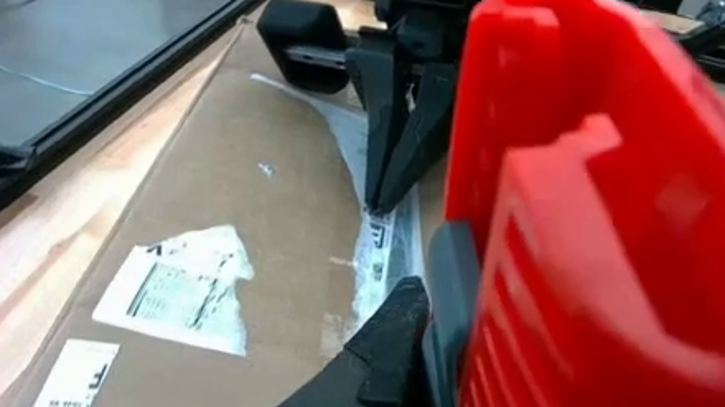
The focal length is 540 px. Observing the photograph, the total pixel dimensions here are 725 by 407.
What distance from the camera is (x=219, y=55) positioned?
0.556 m

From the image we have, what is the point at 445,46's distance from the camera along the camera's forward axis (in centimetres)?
28.9

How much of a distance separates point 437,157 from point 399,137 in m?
0.026

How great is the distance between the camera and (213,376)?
301 millimetres

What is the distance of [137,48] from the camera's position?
2176 mm

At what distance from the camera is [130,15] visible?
7.722 feet

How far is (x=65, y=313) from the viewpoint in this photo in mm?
336

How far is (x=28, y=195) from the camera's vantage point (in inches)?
15.99

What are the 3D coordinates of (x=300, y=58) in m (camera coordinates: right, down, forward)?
(-0.038, -0.090, 0.339)

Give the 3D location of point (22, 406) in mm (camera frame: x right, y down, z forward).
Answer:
(-179, 108, 295)

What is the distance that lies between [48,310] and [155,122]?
0.631 feet

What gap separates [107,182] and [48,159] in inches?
2.00

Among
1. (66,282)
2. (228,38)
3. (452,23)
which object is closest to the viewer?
(452,23)

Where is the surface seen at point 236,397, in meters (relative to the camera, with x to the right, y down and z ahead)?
(-0.067, 0.105, 0.292)

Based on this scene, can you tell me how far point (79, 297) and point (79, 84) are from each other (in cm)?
188.5

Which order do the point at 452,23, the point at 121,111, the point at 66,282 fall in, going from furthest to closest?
1. the point at 121,111
2. the point at 66,282
3. the point at 452,23

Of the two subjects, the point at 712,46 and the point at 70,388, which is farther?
the point at 712,46

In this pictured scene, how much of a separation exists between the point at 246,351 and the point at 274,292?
42 millimetres

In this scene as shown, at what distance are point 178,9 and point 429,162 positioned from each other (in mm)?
2436

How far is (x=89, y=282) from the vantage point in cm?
35.0

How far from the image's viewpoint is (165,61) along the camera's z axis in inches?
20.81

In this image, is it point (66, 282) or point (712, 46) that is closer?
point (66, 282)

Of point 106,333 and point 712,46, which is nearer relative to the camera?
point 106,333
